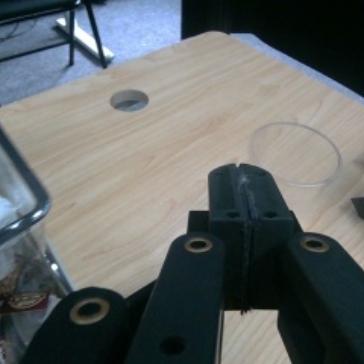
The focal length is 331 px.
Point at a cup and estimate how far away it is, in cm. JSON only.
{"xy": [294, 152], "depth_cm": 28.3}
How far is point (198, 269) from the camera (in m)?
0.066
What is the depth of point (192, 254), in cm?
7.1
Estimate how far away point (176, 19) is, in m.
2.040
